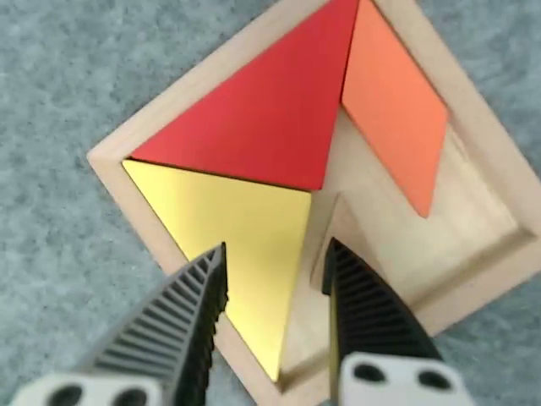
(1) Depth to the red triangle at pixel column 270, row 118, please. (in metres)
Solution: Approximately 0.133 m
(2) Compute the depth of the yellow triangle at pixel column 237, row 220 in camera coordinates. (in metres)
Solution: Approximately 0.138 m
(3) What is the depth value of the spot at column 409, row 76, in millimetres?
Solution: Approximately 129 mm
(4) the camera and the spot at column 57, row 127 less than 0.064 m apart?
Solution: No
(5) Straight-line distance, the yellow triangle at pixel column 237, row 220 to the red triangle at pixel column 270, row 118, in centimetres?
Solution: Approximately 3.8 cm
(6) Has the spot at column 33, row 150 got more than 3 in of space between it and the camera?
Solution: Yes
